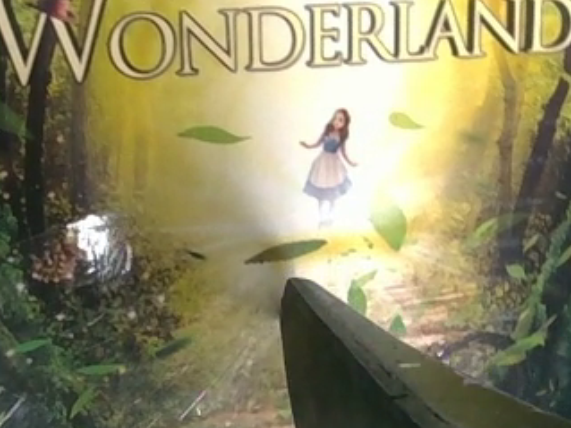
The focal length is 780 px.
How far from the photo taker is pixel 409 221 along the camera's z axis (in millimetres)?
161

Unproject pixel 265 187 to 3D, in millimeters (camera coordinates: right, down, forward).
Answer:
(-4, -5, 147)

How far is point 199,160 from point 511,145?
2.54 inches

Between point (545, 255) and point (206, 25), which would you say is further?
point (545, 255)

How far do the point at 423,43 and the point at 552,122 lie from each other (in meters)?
0.034

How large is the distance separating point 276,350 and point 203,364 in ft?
0.051

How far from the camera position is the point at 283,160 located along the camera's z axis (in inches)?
5.79

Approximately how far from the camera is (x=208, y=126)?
140 mm

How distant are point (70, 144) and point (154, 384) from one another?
49 mm

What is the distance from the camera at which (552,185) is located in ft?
0.564

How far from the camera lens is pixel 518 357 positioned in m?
0.177

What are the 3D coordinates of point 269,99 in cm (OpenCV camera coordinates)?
(-0.4, -2.1, 14.3)

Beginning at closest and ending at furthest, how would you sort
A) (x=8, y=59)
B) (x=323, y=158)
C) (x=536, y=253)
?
(x=8, y=59) → (x=323, y=158) → (x=536, y=253)

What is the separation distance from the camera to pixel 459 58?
0.515 feet

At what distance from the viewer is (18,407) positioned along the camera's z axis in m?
0.137

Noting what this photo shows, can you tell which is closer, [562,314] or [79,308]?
[79,308]

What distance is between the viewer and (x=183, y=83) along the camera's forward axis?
0.136 meters

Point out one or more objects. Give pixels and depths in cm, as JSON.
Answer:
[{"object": "cover", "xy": [280, 122], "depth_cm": 14.5}]
